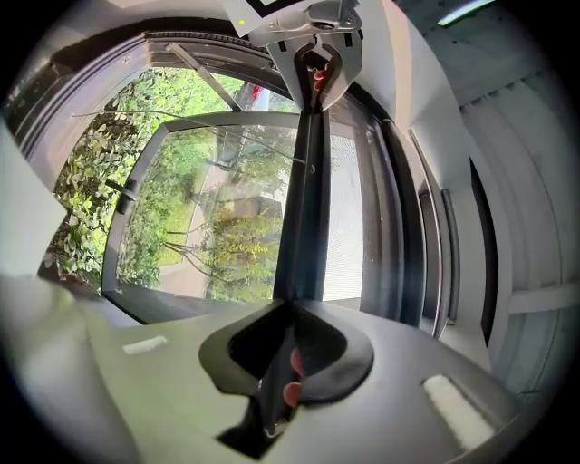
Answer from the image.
### how far away is the surface at (370, 114) from the camera in this shot
A rough figure will do.
31 centimetres

### Where in the image can you see any bar?
(303, 207)

